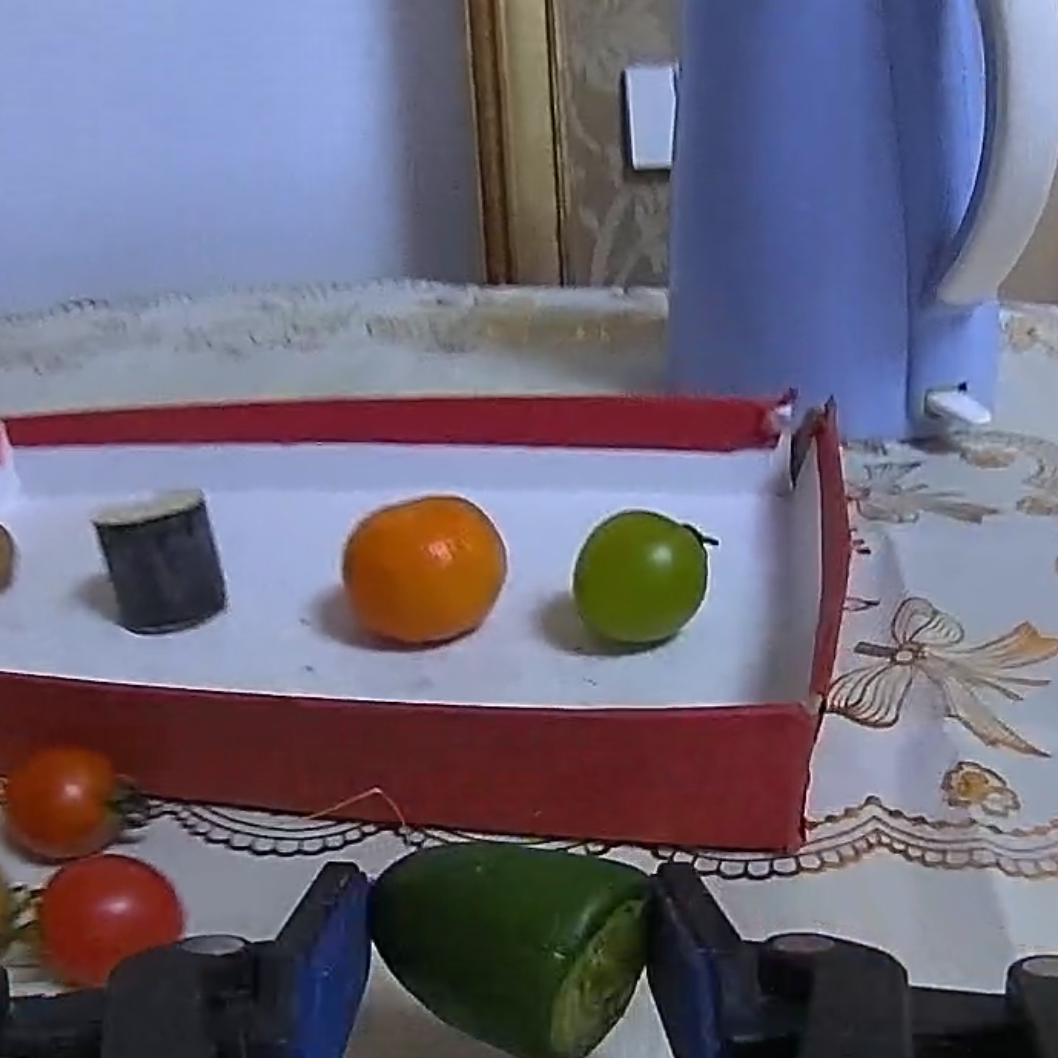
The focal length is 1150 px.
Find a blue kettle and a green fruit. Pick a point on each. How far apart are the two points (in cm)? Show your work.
Blue kettle: pixel (872, 26), depth ~ 37.1 cm
Green fruit: pixel (522, 948), depth ~ 11.9 cm
Offset across the image ~ 28.8 cm
Depth offset = 37.1 - 11.9 = 25.2 cm
Straight-line distance = sqrt(offset across the image**2 + depth offset**2) = sqrt(28.8**2 + 25.2**2) = 38.3 cm
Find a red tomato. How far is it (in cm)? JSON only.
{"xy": [105, 906], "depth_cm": 19.5}
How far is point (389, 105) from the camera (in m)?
0.98
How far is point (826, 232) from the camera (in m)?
0.41
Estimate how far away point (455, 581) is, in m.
0.30
